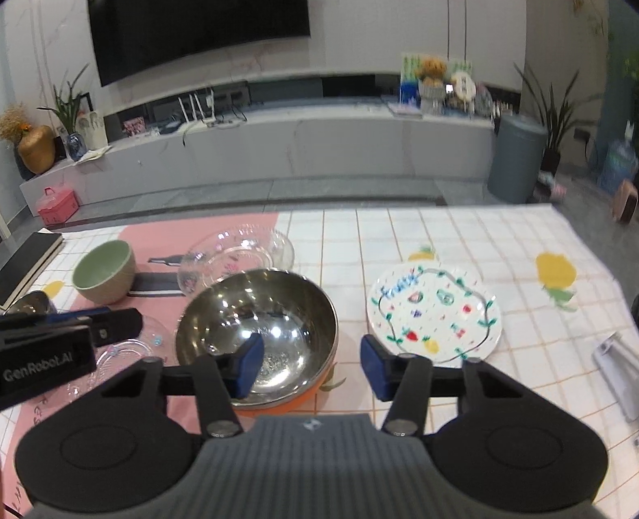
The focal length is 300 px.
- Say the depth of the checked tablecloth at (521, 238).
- around 39.7 cm
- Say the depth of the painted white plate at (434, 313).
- around 30.0 cm
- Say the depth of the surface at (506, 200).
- around 125.5 cm
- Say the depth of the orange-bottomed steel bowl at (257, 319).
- around 25.2 cm
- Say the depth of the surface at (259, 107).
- around 148.3 cm
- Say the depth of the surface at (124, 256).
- around 35.4 cm
